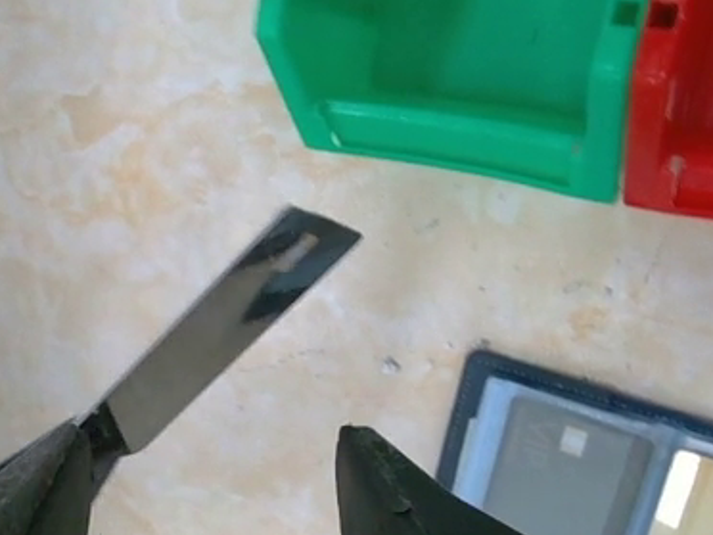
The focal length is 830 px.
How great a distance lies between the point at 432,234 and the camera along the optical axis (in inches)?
13.96

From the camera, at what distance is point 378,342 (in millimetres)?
371

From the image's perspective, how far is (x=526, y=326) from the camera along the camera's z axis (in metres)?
0.344

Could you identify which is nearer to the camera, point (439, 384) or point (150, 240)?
point (439, 384)

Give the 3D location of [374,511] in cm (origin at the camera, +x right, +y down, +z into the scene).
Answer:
(0.2, 3.3, 11.1)

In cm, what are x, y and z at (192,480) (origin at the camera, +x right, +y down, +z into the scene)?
(-8.7, 11.3, 42.6)

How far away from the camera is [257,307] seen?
181 millimetres

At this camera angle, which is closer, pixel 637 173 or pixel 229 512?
pixel 637 173

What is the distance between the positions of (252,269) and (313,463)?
24.2 cm

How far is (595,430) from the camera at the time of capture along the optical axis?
0.327 m

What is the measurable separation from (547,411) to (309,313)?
113 millimetres

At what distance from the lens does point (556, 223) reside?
334mm

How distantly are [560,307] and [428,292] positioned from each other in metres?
0.054

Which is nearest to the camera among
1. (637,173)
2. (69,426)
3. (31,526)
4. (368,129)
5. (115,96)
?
(31,526)

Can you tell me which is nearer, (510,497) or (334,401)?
(510,497)

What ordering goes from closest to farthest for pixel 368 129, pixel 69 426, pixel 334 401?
pixel 69 426, pixel 368 129, pixel 334 401

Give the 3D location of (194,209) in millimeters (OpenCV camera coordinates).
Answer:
(-80, -28, 400)

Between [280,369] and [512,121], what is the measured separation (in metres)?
0.164

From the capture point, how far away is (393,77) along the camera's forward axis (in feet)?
1.138

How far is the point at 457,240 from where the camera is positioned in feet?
1.149

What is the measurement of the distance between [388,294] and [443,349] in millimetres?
34

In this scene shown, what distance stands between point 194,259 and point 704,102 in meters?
0.227

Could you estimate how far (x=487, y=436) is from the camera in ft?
1.134
